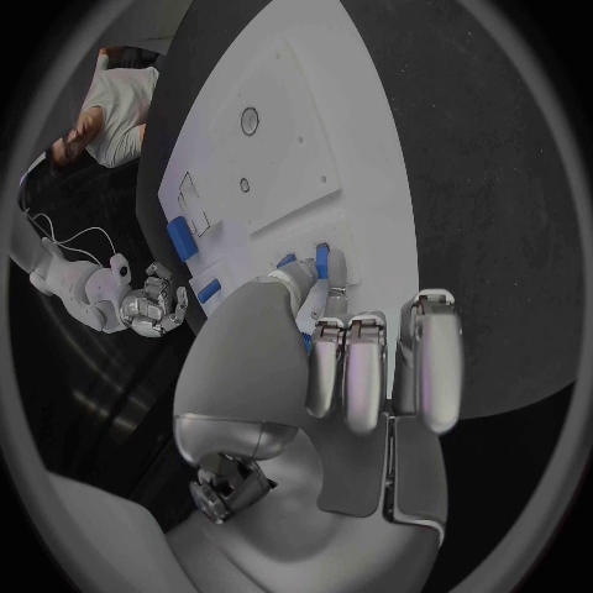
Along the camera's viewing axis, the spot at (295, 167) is 11.8 cm out.
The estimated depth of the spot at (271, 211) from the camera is 14.8 cm.
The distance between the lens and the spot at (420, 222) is 10.4 cm.
